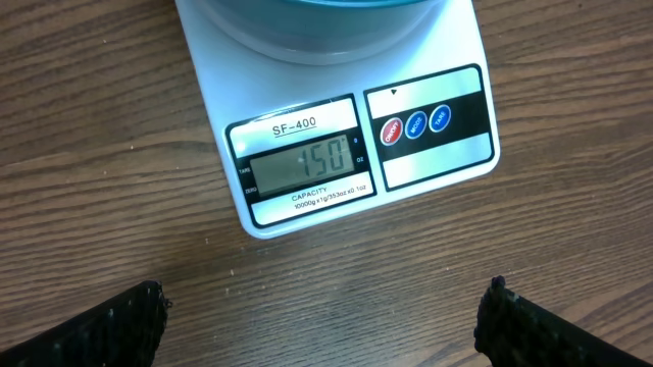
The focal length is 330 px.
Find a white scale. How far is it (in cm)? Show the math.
Pixel: (350, 136)
Edges: (210, 123), (482, 46)
Apparent size = sqrt((482 - 210)^2 + (123 - 46)^2) = 283 px
Physical size ≈ 15.3 cm
Distance from the camera = focal length * physical size / apparent size = 330 * 15.3 / 283 = 17.8 cm
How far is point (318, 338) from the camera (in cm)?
19.6
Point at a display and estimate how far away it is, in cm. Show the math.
Pixel: (316, 161)
Edges: (255, 178), (349, 152)
Apparent size = sqrt((349 - 255)^2 + (178 - 152)^2) = 98 px
Physical size ≈ 5.2 cm
Distance from the camera = focal length * physical size / apparent size = 330 * 5.2 / 98 = 17.5 cm
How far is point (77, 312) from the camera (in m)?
0.179
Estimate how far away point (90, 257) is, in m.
0.179
